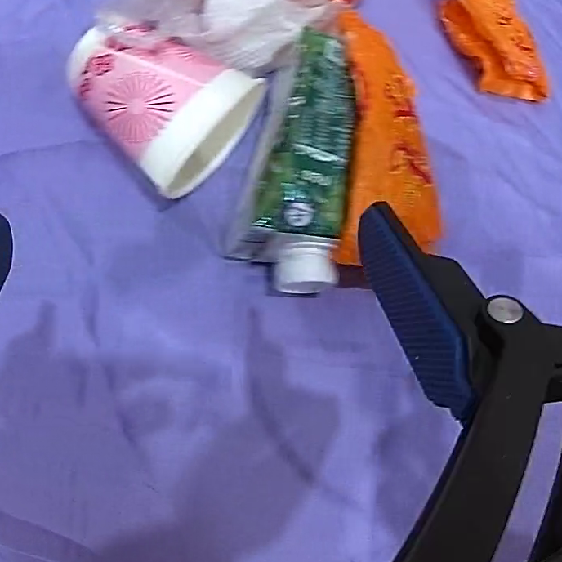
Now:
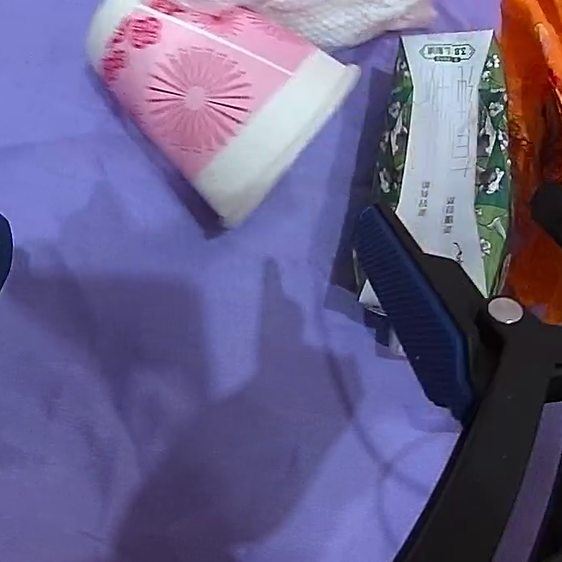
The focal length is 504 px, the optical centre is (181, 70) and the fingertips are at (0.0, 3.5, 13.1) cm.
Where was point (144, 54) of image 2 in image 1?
[103, 79]
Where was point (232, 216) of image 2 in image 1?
[172, 191]
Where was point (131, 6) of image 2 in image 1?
[94, 47]
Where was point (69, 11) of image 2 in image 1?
[58, 55]
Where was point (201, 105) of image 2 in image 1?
[140, 111]
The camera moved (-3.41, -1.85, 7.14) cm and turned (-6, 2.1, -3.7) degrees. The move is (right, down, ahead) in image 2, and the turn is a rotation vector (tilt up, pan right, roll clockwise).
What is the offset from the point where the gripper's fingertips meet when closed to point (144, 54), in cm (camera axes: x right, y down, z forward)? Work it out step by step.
Same point in image 1: (103, 79)
Lens distortion: small
Corrected for the turn = (103, 79) rotated by (6, -2.1, 3.7) degrees = (85, 20)
Disparity in x = 85 − 144 = -59 px
Pixels from centre = 85 − 181 = -96 px
Depth = (focal length × move right − pixels from centre × move ahead) ÷ disparity = (504 × (-3.41) − (-96) × 7.14) ÷ (-59) = (-1718.64 − (-685.44)) ÷ (-59) = -1033.2 ÷ (-59) = 17.5 cm
Right of the camera = (x − centre x) × depth ÷ focal length = (144 − 181) × 17.5 ÷ 504 = -1.3 cm
Down from the camera = (y − centre y) × depth ÷ focal length = (54 − 70) × 17.5 ÷ 504 = -0.6 cm
From the fingertips = (right, down, depth) − fingertips = (-1.3, -0.6, 17.5) − (0.0, 3.5, 13.1) = (-1.3, -4.1, 4.4) cm
Between the fingers? no
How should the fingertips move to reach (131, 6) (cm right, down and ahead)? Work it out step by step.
Same point in image 1: (94, 47)
Lens distortion: small
Corrected for the turn = (94, 47) rotated by (6, -2.1, 3.7) degrees = (77, -13)
Disparity in x = 77 − 131 = -54 px
Pixels from centre = 77 − 181 = -104 px
Depth = (focal length × move right − pixels from centre × move ahead) ÷ disparity = (504 × (-3.41) − (-104) × 7.14) ÷ (-54) = (-1718.64 − (-742.56)) ÷ (-54) = -976.08 ÷ (-54) = 18.1 cm
Right of the camera = (x − centre x) × depth ÷ focal length = (131 − 181) × 18.1 ÷ 504 = -1.8 cm
Down from the camera = (y − centre y) × depth ÷ focal length = (6 − 70) × 18.1 ÷ 504 = -2.3 cm
From the fingertips = (right, down, depth) − fingertips = (-1.8, -2.3, 18.1) − (0.0, 3.5, 13.1) = (-1.8, -5.8, 5.0) cm
Between the fingers? no
